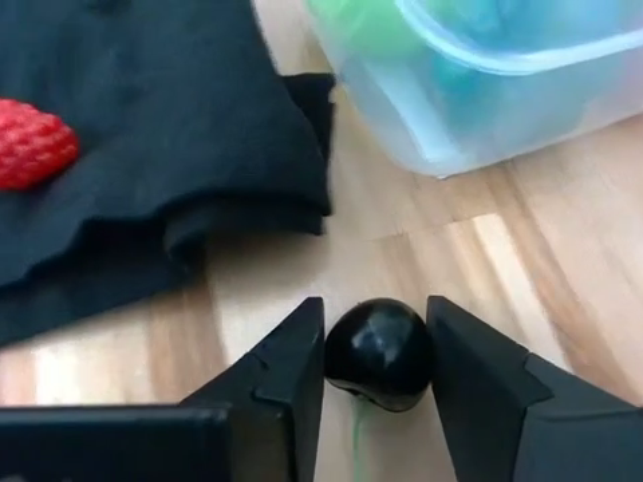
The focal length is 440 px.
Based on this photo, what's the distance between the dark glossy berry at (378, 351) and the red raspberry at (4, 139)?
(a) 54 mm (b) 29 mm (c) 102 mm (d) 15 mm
c
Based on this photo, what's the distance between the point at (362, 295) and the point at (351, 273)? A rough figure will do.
7 mm
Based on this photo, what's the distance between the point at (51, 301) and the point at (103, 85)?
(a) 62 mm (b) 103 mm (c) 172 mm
a
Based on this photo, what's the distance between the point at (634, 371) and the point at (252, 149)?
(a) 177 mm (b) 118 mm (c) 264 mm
b
